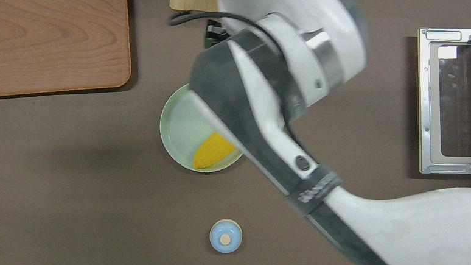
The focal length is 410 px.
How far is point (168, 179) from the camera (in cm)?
84.2
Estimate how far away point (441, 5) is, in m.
0.877
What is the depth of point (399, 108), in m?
0.851
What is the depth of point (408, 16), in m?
0.875
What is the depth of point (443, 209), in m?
0.327
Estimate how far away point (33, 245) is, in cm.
81.8
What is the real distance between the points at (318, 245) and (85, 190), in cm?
48.2
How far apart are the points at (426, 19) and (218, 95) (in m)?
0.682
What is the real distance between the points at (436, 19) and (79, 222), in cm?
84.6
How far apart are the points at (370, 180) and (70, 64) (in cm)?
65.4
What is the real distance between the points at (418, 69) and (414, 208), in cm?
55.9
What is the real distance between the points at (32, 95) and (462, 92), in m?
0.880
